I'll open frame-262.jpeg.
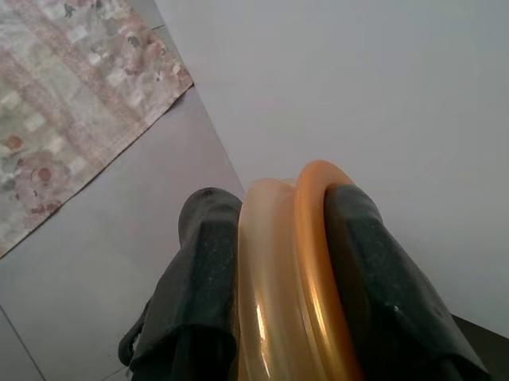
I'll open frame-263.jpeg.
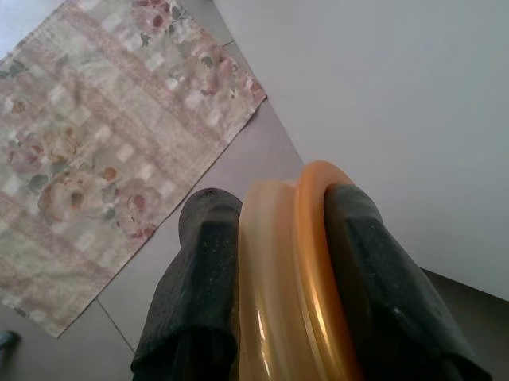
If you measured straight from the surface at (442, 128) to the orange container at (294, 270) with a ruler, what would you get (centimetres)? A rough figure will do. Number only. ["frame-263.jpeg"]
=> 27
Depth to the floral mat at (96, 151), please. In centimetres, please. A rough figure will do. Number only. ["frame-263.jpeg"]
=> 60
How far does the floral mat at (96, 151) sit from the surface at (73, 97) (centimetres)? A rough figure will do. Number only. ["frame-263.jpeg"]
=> 11
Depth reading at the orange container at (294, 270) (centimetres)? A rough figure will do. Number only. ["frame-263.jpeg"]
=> 7
